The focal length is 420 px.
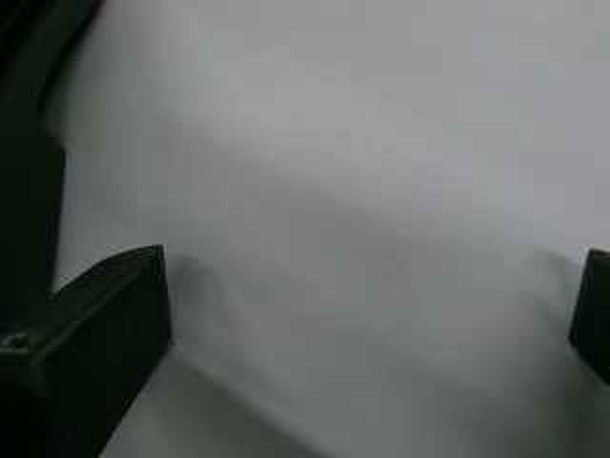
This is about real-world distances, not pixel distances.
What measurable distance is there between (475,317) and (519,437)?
0.106 ft

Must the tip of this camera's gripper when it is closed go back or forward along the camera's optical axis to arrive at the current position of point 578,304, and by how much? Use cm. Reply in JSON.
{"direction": "back", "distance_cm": 2.5}

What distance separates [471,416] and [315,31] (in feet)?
0.448

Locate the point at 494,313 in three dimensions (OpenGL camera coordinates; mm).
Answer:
(54, -24, -115)

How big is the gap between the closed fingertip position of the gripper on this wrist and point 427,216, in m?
0.028

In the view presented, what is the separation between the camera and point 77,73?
0.484ft

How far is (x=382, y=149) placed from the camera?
133 mm

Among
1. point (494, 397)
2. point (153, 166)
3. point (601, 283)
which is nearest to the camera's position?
point (601, 283)

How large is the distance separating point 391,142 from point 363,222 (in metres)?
0.029

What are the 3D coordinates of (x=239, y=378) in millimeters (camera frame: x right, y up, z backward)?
(-18, -42, -118)

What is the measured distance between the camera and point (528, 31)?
0.476 ft

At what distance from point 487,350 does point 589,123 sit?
3.25 inches

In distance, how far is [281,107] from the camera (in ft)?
0.465

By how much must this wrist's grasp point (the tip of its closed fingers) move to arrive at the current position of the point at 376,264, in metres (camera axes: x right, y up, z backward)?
(0.006, -0.004, -0.011)

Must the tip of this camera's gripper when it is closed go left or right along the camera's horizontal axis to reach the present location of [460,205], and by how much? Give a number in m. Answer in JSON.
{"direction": "right", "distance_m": 0.033}

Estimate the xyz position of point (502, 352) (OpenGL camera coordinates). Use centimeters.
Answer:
(5.5, -3.4, -11.2)

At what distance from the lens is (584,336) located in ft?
0.280

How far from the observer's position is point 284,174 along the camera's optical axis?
13.4 centimetres

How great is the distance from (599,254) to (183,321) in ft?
0.313

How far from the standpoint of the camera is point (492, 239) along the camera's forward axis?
0.396 feet

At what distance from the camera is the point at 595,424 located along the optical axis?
0.086 meters

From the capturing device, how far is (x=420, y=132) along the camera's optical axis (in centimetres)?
13.4

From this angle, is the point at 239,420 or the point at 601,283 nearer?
the point at 601,283

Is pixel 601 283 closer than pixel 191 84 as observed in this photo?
Yes

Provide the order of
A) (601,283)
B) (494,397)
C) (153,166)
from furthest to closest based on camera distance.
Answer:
(153,166)
(494,397)
(601,283)

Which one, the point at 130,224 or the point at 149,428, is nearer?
the point at 149,428

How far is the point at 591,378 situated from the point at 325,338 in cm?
6.5
